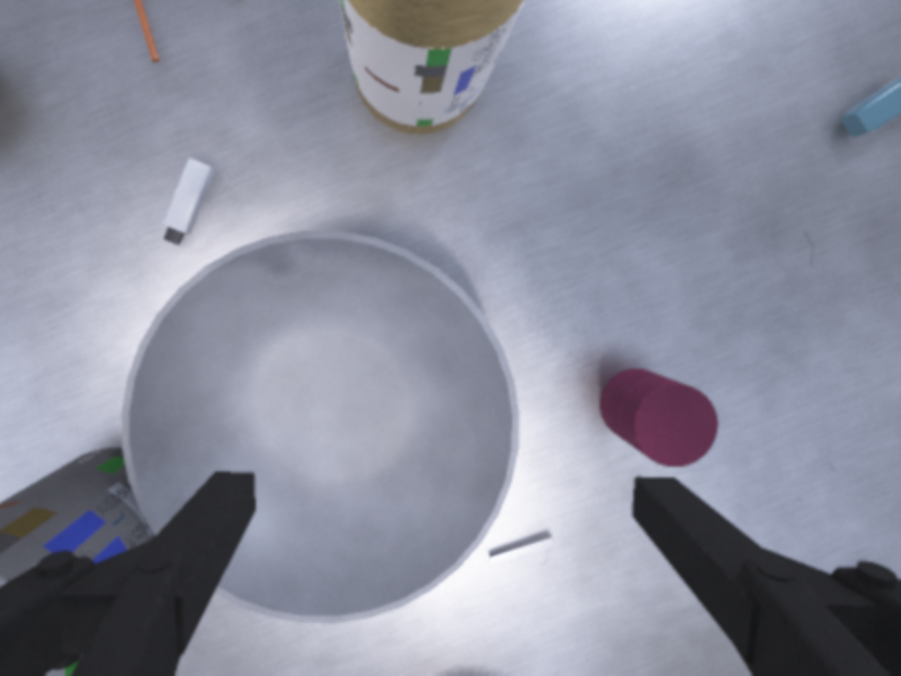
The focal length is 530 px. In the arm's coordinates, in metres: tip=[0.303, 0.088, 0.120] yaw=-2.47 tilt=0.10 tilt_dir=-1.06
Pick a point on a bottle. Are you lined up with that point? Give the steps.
Bottle: pixel (430, 8)
Spot straight below the gripper: (415, 374)
Gap right in the image ≈ -0.002 m
Gap up in the image ≈ 0.118 m
Image right, in the arm's axes = (cos(yaw), sin(yaw)) = (cos(-2.47), sin(-2.47)) = (-0.783, -0.622)
Image up, in the arm's axes = (-sin(yaw), cos(yaw)) = (0.622, -0.783)
Move = gap right × image right + gap up × image up = -0.002 × (-0.783, -0.622) + 0.118 × (0.622, -0.783) = (0.075, -0.091) m
Target = tip + move = (0.303, 0.088) + (0.075, -0.091) = (0.378, -0.003) m
Distance to move = √(0.075² + (-0.091)²) = 0.118 m
Lined up (within 0.02 m)? 0.118 ≥ 0.02, so no
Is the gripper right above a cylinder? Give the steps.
Cylinder: pixel (659, 416)
Spot straight below the gripper: (415, 374)
Gap right in the image ≈ 0.102 m
Gap up in the image ≈ -0.012 m
Image right, in the arm's axes = (cos(yaw), sin(yaw)) = (cos(-2.47), sin(-2.47)) = (-0.783, -0.622)
Image up, in the arm's axes = (-sin(yaw), cos(yaw)) = (0.622, -0.783)
Move = gap right × image right + gap up × image up = 0.102 × (-0.783, -0.622) + (-0.012) × (0.622, -0.783) = (-0.087, -0.054) m
Target = tip + move = (0.303, 0.088) + (-0.087, -0.054) = (0.216, 0.034) m
Distance to move = √((-0.087)² + (-0.054)²) = 0.102 m
Lined up (within 0.02 m)? 0.102 ≥ 0.02, so no
